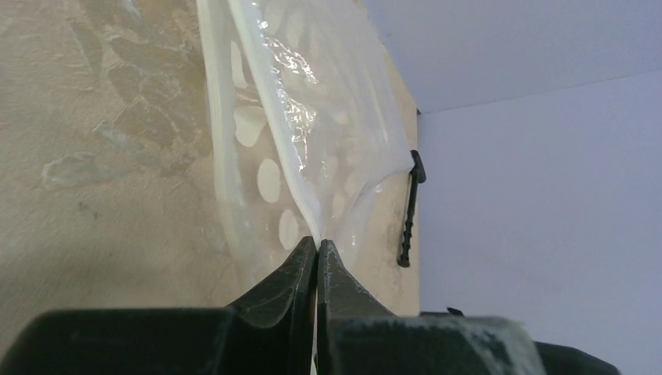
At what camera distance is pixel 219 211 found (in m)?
0.202

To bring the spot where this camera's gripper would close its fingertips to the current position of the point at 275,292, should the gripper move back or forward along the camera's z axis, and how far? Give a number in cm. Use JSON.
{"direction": "back", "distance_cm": 6.3}

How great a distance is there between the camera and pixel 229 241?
20.7 centimetres

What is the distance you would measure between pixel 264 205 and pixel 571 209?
0.582m

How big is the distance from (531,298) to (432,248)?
0.616 feet

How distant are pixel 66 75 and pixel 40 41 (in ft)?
0.044

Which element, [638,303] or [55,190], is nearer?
[55,190]

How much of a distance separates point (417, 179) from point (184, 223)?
46.7cm

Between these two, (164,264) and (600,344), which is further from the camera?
(600,344)

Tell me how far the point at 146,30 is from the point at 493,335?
0.650 ft

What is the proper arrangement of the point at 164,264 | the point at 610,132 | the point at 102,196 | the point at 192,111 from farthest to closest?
the point at 610,132 > the point at 192,111 > the point at 164,264 > the point at 102,196

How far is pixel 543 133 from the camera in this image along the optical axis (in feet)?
2.110

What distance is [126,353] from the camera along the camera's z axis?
30mm

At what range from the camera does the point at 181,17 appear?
18.8 cm

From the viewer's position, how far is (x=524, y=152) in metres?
0.649

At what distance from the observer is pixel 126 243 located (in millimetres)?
151

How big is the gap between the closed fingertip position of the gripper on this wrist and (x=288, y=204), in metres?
0.116

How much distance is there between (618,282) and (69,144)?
0.702 meters

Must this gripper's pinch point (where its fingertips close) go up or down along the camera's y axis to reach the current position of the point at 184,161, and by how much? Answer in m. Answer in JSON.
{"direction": "up", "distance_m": 0.039}

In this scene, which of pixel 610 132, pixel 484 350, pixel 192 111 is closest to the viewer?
pixel 484 350

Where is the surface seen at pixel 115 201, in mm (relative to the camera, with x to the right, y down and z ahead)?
(-97, 6, 148)

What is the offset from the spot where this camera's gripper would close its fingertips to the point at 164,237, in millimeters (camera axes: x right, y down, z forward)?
(-78, 0, 19)

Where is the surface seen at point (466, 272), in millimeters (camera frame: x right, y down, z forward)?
(248, 157, 634)

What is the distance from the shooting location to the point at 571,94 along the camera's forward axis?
0.640 m

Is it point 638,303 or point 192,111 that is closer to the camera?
point 192,111

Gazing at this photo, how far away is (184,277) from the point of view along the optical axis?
0.578ft

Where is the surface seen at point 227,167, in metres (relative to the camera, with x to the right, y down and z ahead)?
(-0.067, -0.013, 0.210)
